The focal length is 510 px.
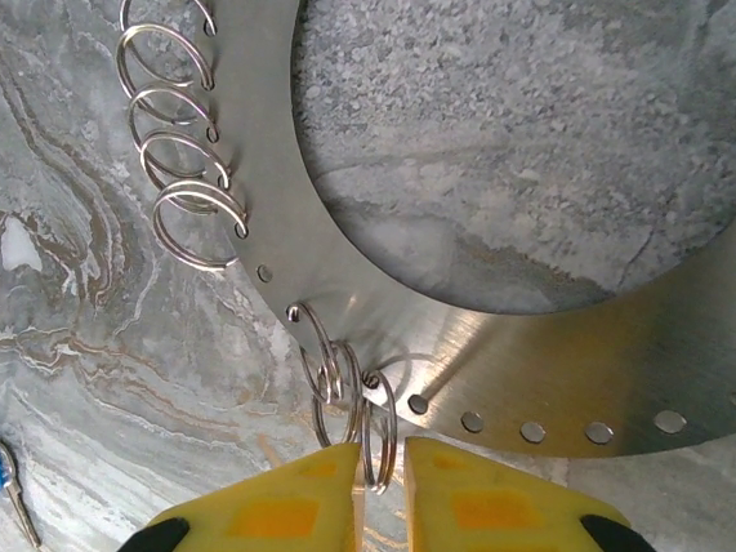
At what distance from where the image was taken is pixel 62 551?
0.593ft

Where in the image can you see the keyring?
[392,431]

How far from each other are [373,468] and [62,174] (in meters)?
0.121

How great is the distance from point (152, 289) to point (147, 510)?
7.0 cm

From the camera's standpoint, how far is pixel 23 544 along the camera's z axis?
0.193 m

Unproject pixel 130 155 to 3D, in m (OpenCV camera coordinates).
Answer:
(-0.062, -0.032, 0.133)

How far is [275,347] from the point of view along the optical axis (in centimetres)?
12.1

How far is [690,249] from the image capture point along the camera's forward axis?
7.9cm

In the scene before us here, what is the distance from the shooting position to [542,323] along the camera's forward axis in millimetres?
90

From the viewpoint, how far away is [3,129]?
0.157 m

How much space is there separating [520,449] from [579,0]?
7.9 centimetres

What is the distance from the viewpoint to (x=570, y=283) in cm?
8.8

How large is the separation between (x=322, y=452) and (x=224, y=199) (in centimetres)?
6.5

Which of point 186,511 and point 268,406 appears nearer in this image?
point 186,511

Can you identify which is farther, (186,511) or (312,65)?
(312,65)

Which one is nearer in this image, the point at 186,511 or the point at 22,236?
the point at 186,511

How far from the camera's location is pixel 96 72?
0.134m

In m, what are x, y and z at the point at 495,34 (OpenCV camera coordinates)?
(0.022, -0.042, 0.087)
